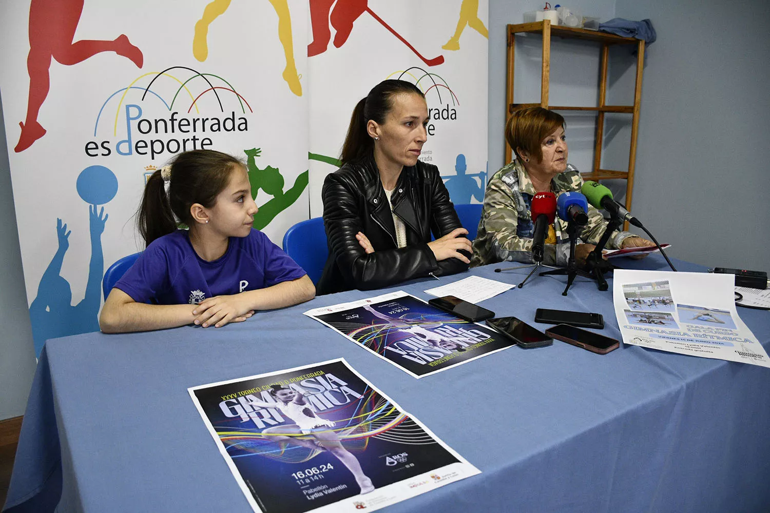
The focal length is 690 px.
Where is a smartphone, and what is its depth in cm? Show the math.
Location: (583, 338)
Edges: (545, 330), (617, 348)
Span in the image = √((617 − 545)² + (348 − 330)²) = 74 px
True span ≈ 14.1 cm
Depth = focal length × true span ÷ span in the image = 690 × 14.1 ÷ 74 = 131.5 cm
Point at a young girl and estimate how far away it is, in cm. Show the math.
Location: (201, 253)
Edges: (152, 328), (247, 175)
Span in the image = √((247 − 152)² + (328 − 175)²) = 180 px
True span ≈ 41.1 cm
Depth = focal length × true span ÷ span in the image = 690 × 41.1 ÷ 180 = 157.6 cm
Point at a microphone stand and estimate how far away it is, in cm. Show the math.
Location: (571, 260)
Edges: (564, 294), (574, 222)
Span in the image = √((574 − 564)² + (294 − 222)²) = 73 px
True span ≈ 17.6 cm
Depth = focal length × true span ÷ span in the image = 690 × 17.6 ÷ 73 = 166.4 cm
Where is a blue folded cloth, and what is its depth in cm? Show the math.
Location: (631, 28)
Edges: (599, 24), (657, 35)
Span in the image = √((657 − 599)² + (35 − 24)²) = 59 px
True span ≈ 27.6 cm
Depth = focal length × true span ÷ span in the image = 690 × 27.6 ÷ 59 = 322.8 cm
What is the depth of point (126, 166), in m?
2.153
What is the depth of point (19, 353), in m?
2.183
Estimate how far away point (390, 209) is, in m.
1.999
